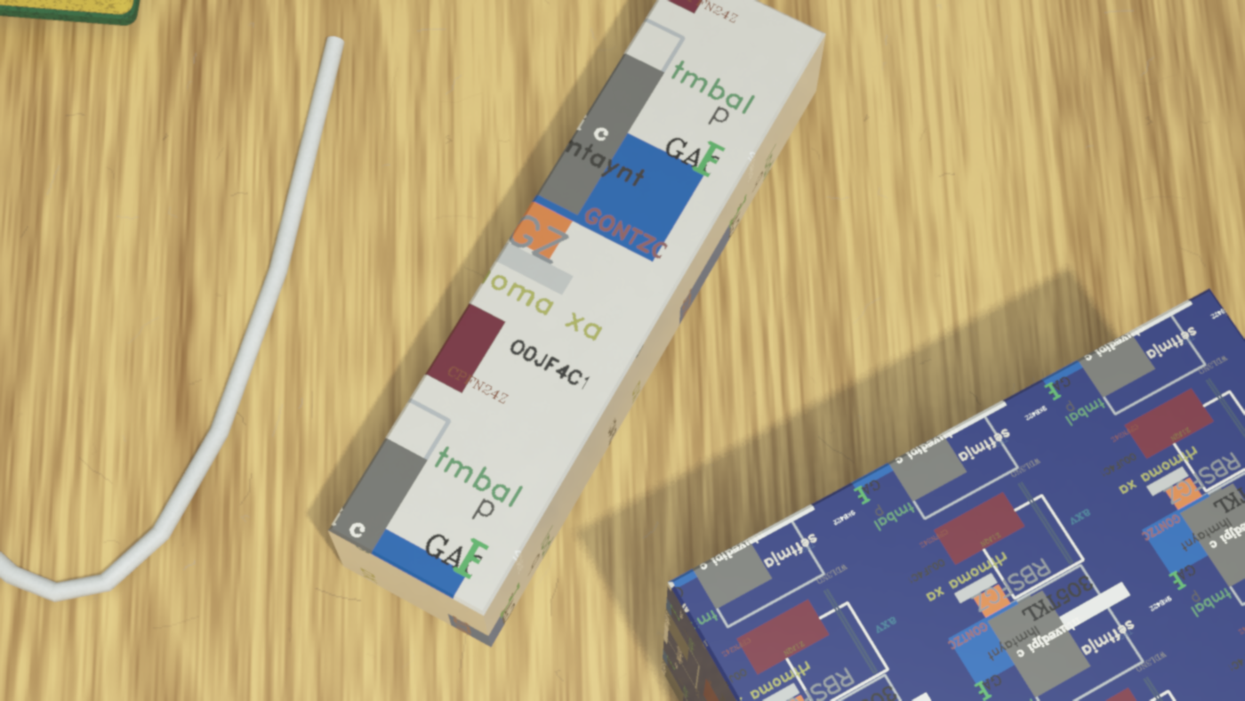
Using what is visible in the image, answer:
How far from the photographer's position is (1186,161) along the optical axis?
65.0 centimetres

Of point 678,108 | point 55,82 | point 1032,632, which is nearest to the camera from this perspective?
point 1032,632

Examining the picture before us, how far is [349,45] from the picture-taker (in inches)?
26.12

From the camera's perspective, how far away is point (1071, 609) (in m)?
0.512

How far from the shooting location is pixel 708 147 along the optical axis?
0.613m

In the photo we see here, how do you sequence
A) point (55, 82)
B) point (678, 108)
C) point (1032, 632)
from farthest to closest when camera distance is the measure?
point (55, 82) → point (678, 108) → point (1032, 632)

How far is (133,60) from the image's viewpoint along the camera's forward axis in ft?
2.172

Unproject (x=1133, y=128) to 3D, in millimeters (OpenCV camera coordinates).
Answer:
(145, -63, 654)

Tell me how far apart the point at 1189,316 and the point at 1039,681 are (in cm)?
9.5

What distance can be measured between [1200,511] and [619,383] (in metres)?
0.151

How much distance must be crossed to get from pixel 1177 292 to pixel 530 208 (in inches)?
7.15

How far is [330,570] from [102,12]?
0.177 metres

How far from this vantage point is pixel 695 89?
2.030 ft

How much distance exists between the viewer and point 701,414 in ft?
2.048

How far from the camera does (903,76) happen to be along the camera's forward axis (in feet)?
2.165

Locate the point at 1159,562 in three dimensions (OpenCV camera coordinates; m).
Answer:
(0.120, 0.047, 0.516)

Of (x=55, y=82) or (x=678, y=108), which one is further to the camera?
(x=55, y=82)

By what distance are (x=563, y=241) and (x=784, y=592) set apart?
0.434 ft

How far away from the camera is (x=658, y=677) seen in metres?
0.599

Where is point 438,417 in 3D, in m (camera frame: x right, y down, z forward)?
(-0.047, 0.017, 0.586)

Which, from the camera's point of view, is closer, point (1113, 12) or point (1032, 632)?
point (1032, 632)

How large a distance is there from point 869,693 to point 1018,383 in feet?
0.488
